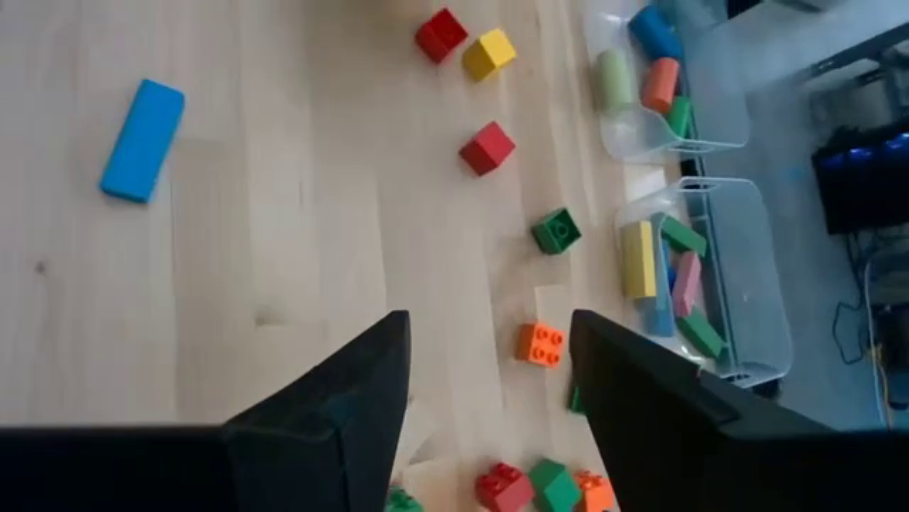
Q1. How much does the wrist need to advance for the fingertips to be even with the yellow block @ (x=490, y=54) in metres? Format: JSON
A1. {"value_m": 0.343}

